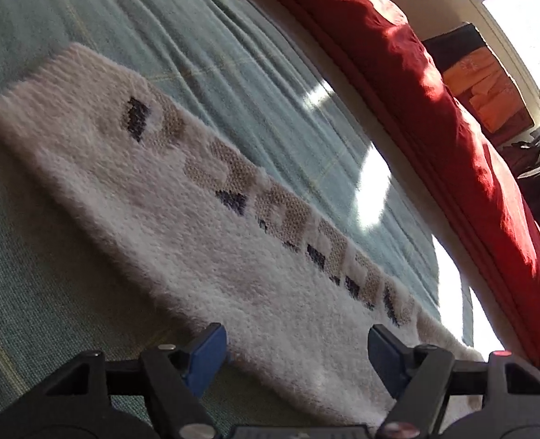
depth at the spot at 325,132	42 cm
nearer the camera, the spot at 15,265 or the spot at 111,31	The spot at 15,265
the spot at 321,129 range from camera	41 cm
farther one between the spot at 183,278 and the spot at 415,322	The spot at 415,322
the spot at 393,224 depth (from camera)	44 cm
